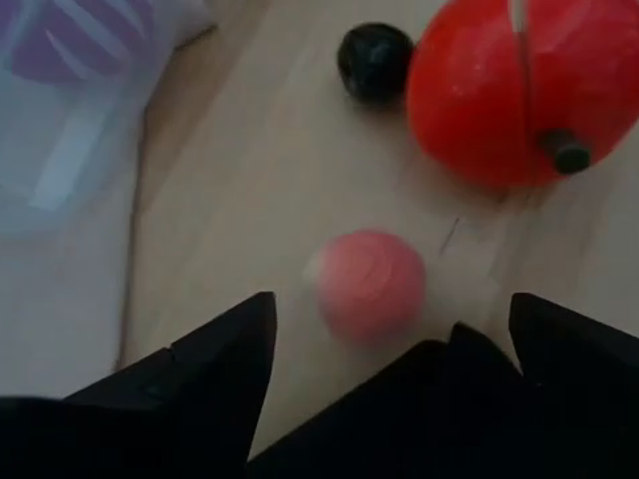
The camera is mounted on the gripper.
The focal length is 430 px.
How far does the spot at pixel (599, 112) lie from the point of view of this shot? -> 95 millimeters
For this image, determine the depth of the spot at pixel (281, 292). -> 138 millimeters
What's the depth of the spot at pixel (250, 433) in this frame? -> 92 millimeters
